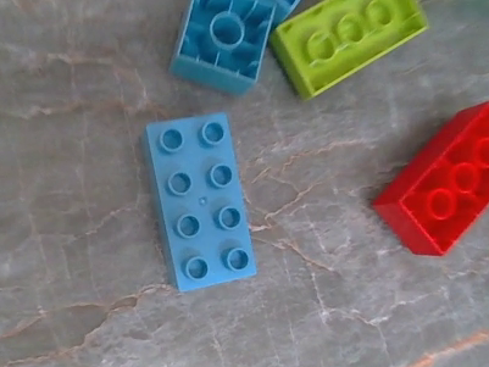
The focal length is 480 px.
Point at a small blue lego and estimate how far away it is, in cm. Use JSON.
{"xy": [223, 33], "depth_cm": 18.3}
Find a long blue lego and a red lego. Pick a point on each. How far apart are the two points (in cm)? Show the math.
Long blue lego: at (199, 200), depth ≈ 18.0 cm
Red lego: at (453, 177), depth ≈ 20.0 cm
Difference across the image ≈ 10.8 cm
Depth difference = 20.0 - 18.0 = 2.0 cm
Distance = sqrt(difference across the image^2 + depth difference^2) = sqrt(10.8^2 + 2.0^2) = 11.0 cm
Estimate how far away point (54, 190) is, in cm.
18.8
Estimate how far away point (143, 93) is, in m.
0.194
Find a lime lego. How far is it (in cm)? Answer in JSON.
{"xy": [353, 26], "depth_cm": 20.3}
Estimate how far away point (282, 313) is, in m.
0.208
